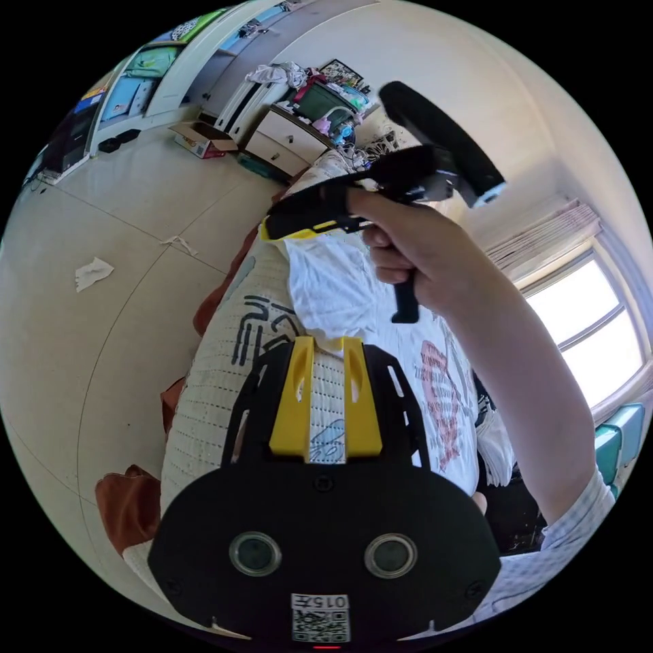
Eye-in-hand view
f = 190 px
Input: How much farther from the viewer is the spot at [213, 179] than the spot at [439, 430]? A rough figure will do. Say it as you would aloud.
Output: Forty-three centimetres
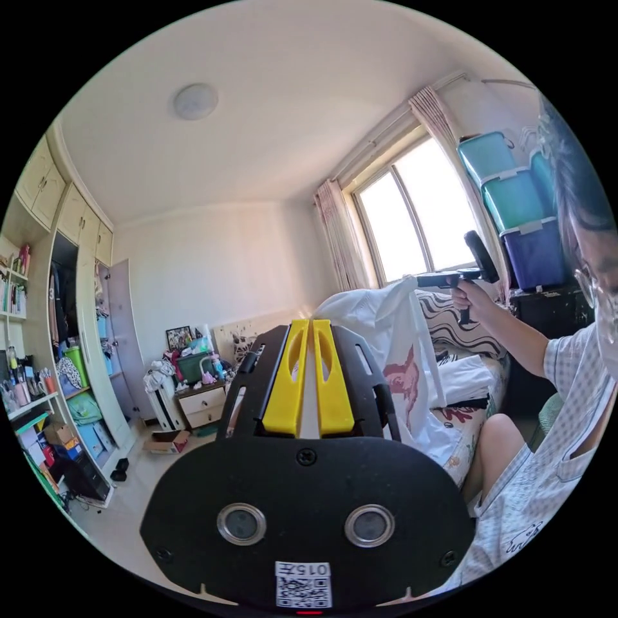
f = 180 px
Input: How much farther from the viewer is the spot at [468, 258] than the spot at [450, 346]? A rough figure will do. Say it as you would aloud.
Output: Twenty-two centimetres
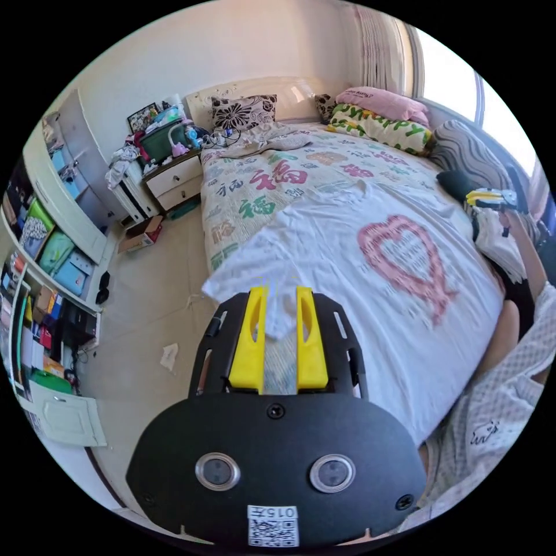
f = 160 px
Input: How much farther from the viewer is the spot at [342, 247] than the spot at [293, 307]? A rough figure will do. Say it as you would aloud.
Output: Five centimetres
